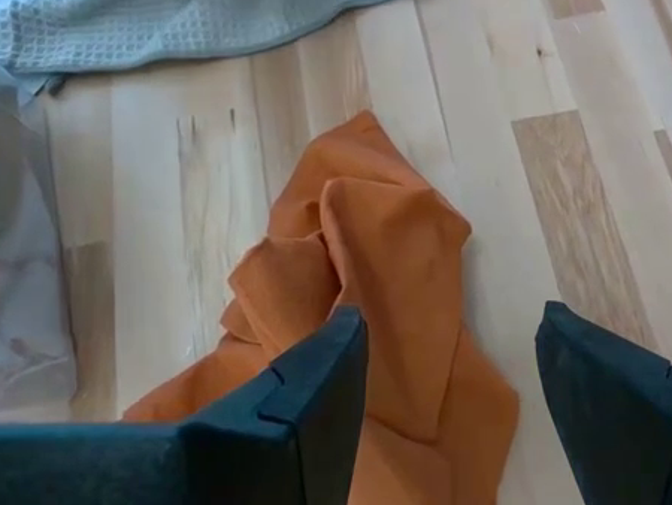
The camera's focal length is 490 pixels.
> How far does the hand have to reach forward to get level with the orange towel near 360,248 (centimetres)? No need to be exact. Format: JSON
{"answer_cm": 11}
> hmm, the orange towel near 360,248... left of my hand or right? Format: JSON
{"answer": "left"}
